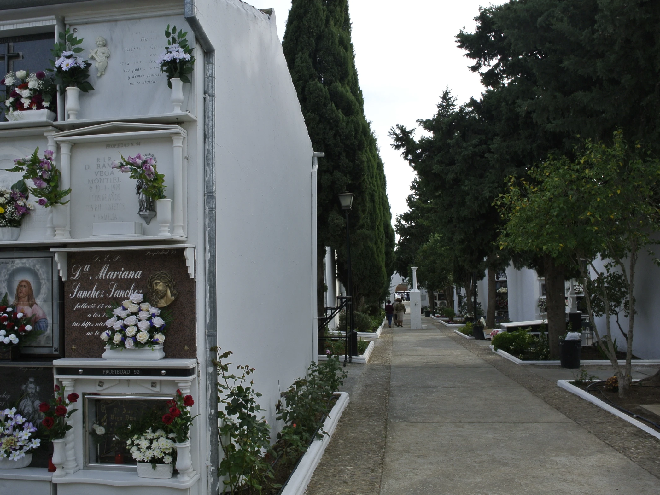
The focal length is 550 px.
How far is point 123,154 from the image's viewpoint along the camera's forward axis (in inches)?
175

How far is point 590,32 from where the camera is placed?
9.07 m

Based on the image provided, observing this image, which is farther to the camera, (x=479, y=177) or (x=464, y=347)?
(x=464, y=347)

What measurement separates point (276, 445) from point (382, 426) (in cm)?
204

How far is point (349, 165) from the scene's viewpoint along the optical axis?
48.9 feet

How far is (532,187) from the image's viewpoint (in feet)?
32.8

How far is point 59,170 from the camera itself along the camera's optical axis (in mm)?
4474

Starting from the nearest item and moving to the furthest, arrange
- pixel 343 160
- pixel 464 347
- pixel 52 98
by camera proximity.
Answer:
pixel 52 98
pixel 343 160
pixel 464 347

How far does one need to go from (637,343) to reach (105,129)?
576 inches

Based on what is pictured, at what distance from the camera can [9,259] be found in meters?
4.73

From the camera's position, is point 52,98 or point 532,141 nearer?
point 52,98

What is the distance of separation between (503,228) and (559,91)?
346cm

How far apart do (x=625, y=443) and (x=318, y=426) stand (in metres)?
3.67

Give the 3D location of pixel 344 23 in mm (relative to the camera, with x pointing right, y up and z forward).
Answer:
(424, 6614, 16331)

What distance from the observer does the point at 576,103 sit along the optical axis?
9.60 m

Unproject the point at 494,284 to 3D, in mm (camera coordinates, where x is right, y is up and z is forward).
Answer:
(7303, -1657, 24747)

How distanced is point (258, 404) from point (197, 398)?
5.25ft

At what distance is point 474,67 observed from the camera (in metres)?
14.4

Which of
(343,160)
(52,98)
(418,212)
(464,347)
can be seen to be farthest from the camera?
(418,212)

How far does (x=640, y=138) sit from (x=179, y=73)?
7.76 meters

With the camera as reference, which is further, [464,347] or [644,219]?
[464,347]

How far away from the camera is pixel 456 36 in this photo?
1421 centimetres

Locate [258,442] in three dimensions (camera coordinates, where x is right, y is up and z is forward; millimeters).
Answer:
(-586, -1593, 4505)
